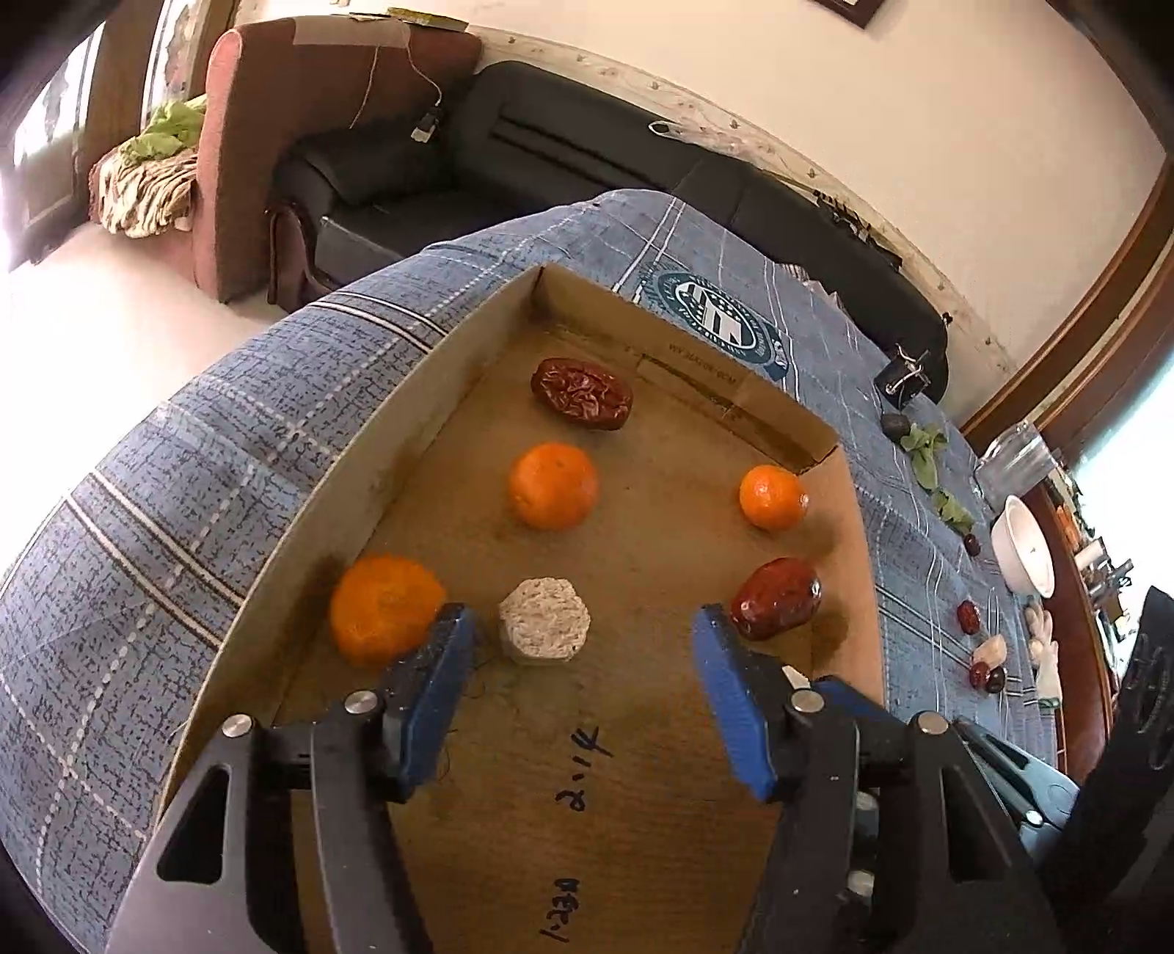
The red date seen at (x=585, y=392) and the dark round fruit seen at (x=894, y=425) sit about 0.382m from each other.
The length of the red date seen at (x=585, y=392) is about 0.044m.
